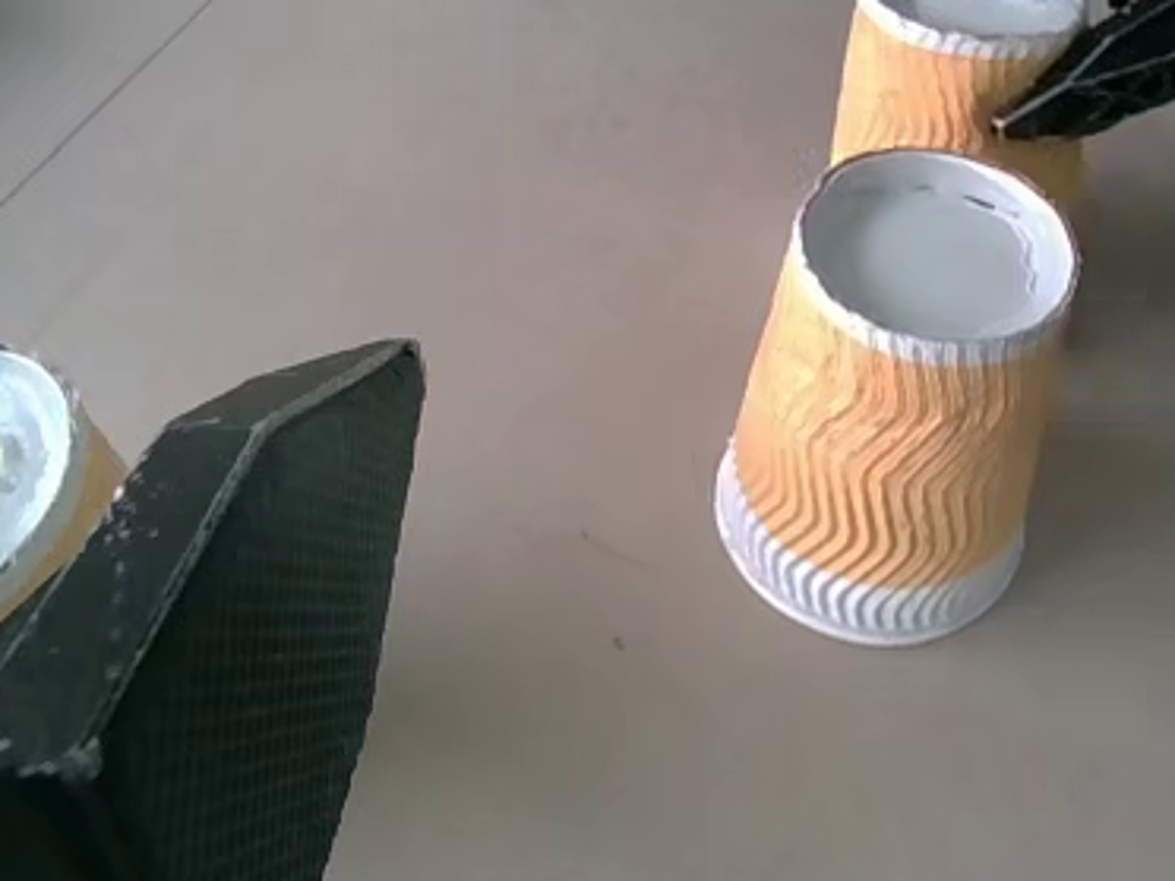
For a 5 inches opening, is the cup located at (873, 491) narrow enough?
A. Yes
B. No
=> A
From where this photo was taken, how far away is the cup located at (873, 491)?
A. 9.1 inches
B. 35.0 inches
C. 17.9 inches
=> A
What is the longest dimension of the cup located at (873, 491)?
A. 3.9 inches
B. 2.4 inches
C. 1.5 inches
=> A
